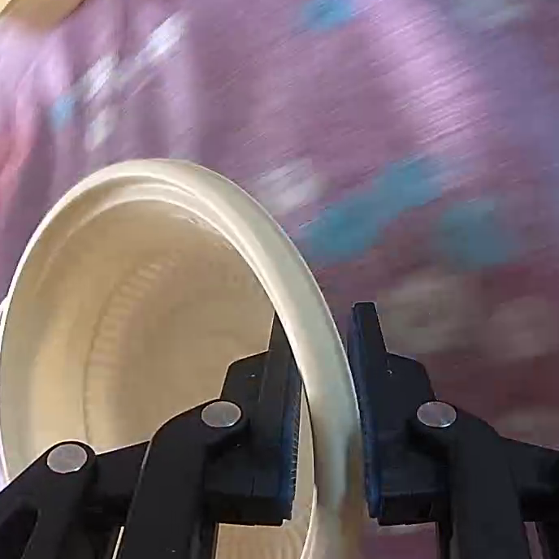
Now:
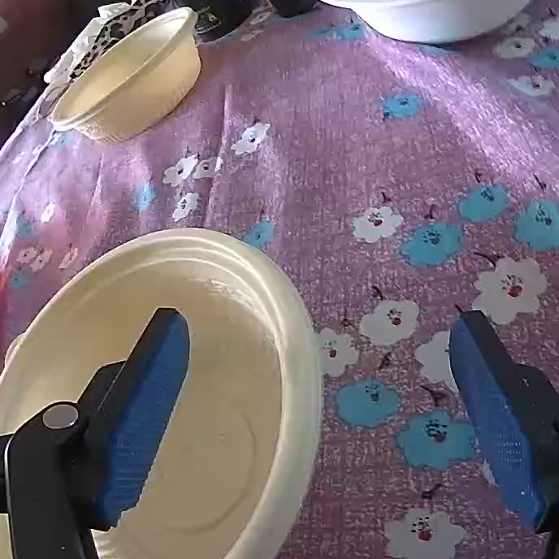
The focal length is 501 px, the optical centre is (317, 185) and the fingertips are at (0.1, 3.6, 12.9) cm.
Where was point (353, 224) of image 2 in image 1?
[264, 179]
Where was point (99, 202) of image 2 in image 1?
[28, 108]
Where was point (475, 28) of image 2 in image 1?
out of view
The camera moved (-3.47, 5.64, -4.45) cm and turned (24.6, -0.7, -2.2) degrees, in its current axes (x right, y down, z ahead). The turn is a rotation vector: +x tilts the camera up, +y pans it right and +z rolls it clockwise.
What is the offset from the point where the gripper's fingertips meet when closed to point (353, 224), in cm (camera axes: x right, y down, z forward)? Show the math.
Match in image 1: (264, 179)
Lens distortion: small
Corrected for the turn = (264, 179) rotated by (-24.6, 0.7, 2.2) degrees = (262, 405)
Parallax in y = 405 − 224 = 181 px
Pixels from centre = 405 − 185 = 220 px
Depth = (focal length × move down − pixels from centre × move ahead) ÷ parallax = (501 × 5.64 − 220 × (-4.45)) ÷ 181 = (2825.64 − (-979)) ÷ 181 = 3804.64 ÷ 181 = 21.0 cm
Right of the camera = (x − centre x) × depth ÷ focal length = (353 − 317) × 21.0 ÷ 501 = 1.5 cm
Down from the camera = (y − centre y) × depth ÷ focal length = (224 − 185) × 21.0 ÷ 501 = 1.6 cm
Offset = (right, down, depth) − fingertips = (1.5, 1.6, 21.0) − (0.1, 3.6, 12.9) = (1.4, -2.0, 8.1) cm
If I closed now, would that point be between the fingertips? no
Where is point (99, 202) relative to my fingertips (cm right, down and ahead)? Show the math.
Match in image 1: (28, 108)
Lens distortion: too large to triangulate
Depth by eye ≈ 33.0 cm
Right of the camera ≈ -15.4 cm
Down from the camera ≈ 1.2 cm
Offset = (right, down, depth) − fingertips = (-15.4, 1.2, 33.0) − (0.1, 3.6, 12.9) = (-15.5, -2.4, 20.1) cm
If I closed now, would that point be between the fingertips? no
